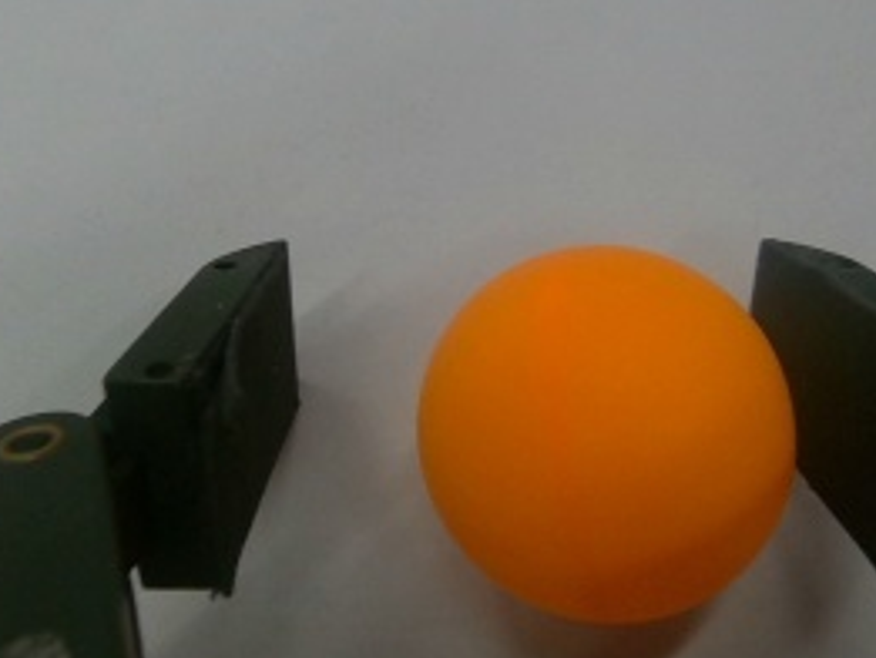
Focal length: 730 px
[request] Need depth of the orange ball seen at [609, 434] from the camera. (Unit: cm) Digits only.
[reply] 6.8
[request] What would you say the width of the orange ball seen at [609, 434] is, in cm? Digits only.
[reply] 3.7
